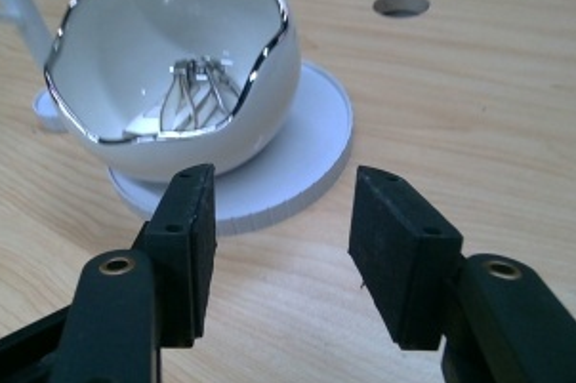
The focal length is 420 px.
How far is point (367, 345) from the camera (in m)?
0.185
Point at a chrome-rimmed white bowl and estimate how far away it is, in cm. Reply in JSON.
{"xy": [172, 69], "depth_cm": 26.8}
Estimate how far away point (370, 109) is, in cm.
28.9
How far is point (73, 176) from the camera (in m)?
0.290
